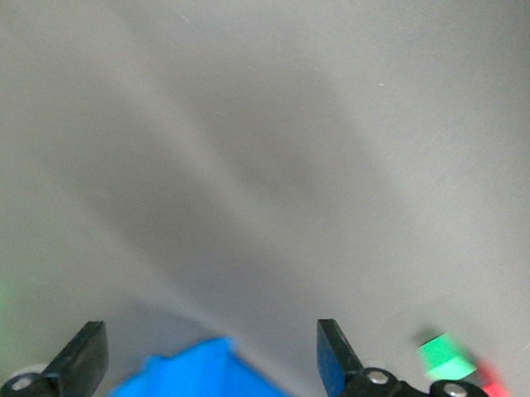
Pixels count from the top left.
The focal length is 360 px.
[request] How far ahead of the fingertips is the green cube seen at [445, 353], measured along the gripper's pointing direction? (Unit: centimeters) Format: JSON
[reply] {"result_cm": 24.4}
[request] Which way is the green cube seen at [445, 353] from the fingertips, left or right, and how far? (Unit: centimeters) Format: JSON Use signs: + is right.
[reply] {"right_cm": 25.5}
